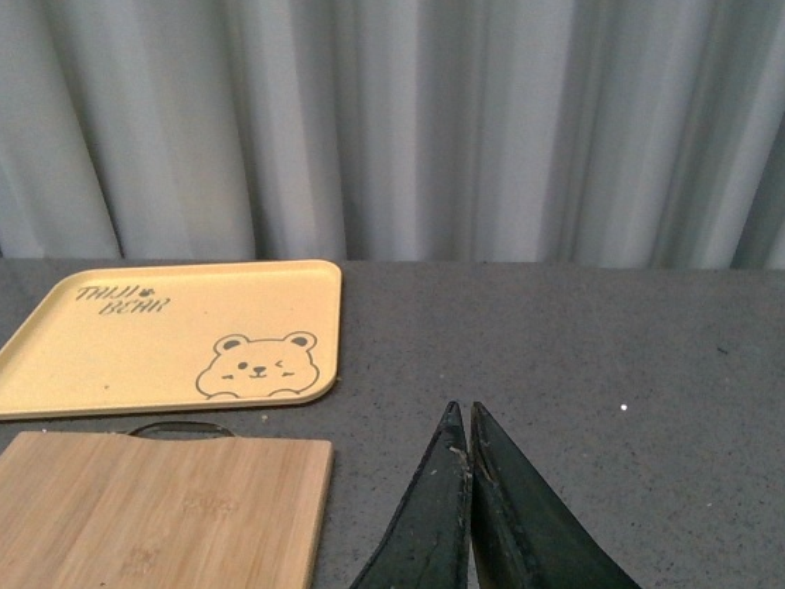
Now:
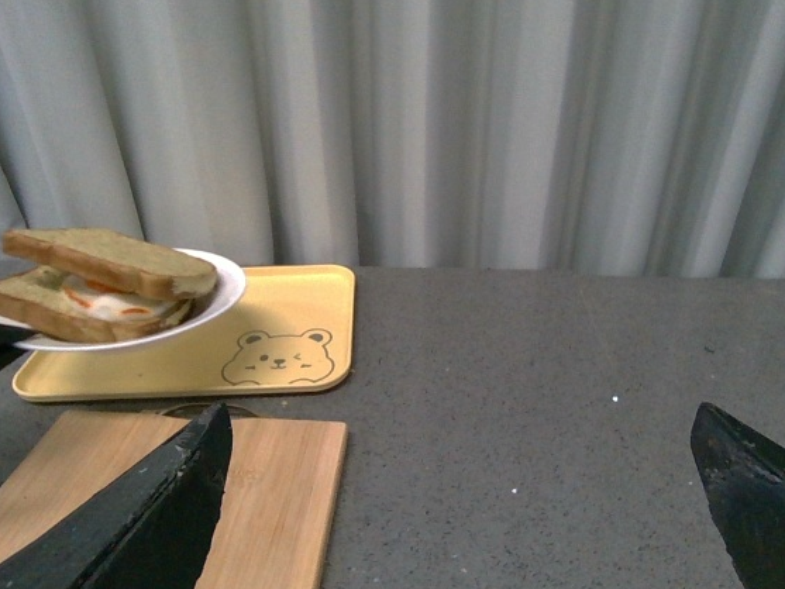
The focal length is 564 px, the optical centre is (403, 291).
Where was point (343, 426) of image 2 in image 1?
[327, 444]
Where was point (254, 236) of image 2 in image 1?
[233, 231]
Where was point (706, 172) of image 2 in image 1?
[717, 157]
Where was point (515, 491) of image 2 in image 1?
hidden
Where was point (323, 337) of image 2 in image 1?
[307, 341]
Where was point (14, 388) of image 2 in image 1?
out of view
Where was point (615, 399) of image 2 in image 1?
[623, 408]
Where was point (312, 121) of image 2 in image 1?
[292, 106]
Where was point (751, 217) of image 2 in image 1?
[764, 205]
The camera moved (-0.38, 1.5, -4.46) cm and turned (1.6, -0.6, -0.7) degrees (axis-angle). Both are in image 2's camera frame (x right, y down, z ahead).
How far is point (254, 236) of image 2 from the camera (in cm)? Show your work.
In image 1: (233, 231)
Lens distortion: small
Without the rotation = (233, 231) rotated by (-1.6, 0.6, 0.7) degrees = (241, 245)
Disparity in x = 241 − 254 = -13 px
Pixels from centre = 241 − 403 = -162 px
Depth = (focal length × move right − pixels from centre × move ahead) / disparity = (564 × (-0.38) − (-162) × (-4.46)) / (-13) = (-214.32 − 722.52) / (-13) = -936.84 / (-13) = 72.1 cm
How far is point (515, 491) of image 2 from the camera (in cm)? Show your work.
In image 1: hidden, so can't triangulate
Depth by eye ≈ 41.4 cm
